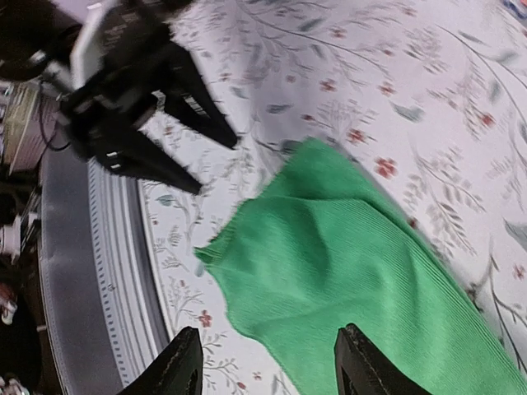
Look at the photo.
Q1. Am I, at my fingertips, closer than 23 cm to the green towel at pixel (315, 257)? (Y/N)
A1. Y

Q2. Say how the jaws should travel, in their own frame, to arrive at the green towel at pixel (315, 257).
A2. 3.4 cm to the right; 3.3 cm down; 9.2 cm forward

